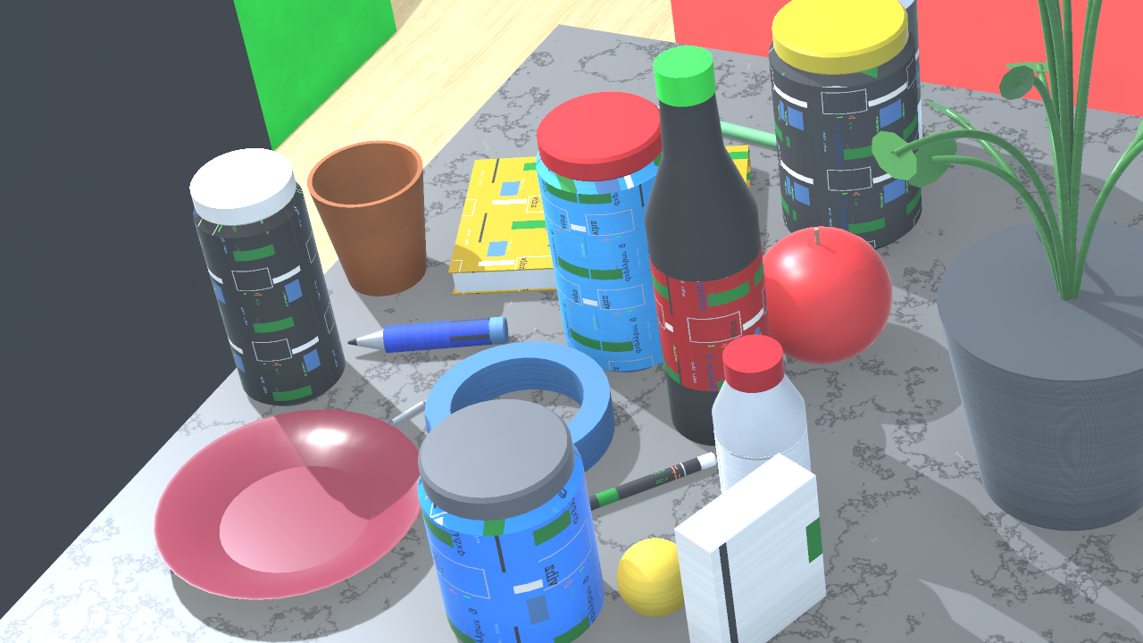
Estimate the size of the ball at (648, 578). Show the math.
True size ≈ 3.8 cm
Edges: (643, 540), (654, 616)
Size in pixels = sqrt((654 - 643)^2 + (616 - 540)^2) = 77 px
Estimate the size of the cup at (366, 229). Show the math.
True size ≈ 9.5 cm
Edges: (363, 142), (369, 295)
Size in pixels = sqrt((369 - 363)^2 + (295 - 142)^2) = 153 px
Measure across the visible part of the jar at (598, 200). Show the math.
True size ≈ 15.9 cm
Edges: (598, 92), (600, 365)
Size in pixels = sqrt((600 - 598)^2 + (365 - 92)^2) = 273 px
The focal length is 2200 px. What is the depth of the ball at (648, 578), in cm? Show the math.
Depth = focal length * true size / size in pixels = 2200 * 3.8 / 77 = 108.6 cm
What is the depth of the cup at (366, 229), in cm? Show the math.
Depth = focal length * true size / size in pixels = 2200 * 9.5 / 153 = 136.6 cm
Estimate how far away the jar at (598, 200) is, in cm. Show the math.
Depth = focal length * true size / size in pixels = 2200 * 15.9 / 273 = 128.1 cm
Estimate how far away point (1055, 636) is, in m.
1.076
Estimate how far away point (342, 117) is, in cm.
313.1
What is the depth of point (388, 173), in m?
1.378
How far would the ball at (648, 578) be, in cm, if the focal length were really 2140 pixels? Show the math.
Depth = focal length * true size / size in pixels = 2140 * 3.8 / 77 = 105.6 cm
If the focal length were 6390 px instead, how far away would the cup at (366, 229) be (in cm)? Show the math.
Depth = focal length * true size / size in pixels = 6390 * 9.5 / 153 = 396.8 cm
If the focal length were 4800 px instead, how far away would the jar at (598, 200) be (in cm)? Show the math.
Depth = focal length * true size / size in pixels = 4800 * 15.9 / 273 = 279.6 cm
